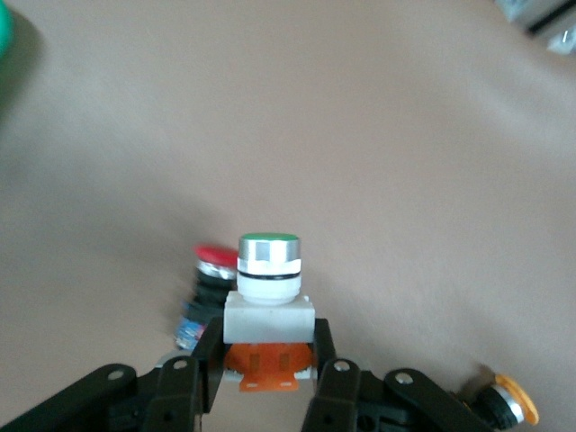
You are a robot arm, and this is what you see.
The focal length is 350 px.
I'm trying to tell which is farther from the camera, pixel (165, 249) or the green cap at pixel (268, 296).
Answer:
Farther: pixel (165, 249)
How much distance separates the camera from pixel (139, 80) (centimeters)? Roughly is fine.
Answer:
The camera is 26cm from pixel (139, 80).
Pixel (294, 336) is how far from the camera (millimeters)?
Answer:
Looks like 138mm.
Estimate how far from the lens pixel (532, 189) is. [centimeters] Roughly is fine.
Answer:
That's 29cm.
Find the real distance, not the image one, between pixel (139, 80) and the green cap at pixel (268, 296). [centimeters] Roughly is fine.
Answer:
About 21cm.
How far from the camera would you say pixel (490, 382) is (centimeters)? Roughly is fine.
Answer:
Somewhere near 29cm.
